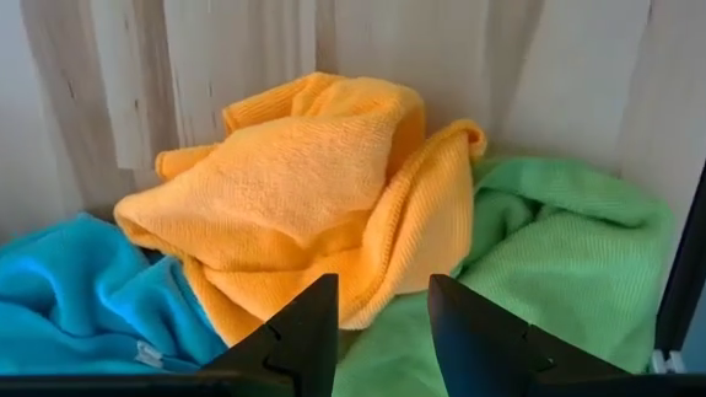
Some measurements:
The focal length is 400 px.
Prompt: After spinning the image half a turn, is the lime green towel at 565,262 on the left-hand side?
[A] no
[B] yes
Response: [B] yes

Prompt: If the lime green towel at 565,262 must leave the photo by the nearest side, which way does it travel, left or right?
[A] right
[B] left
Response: [A] right

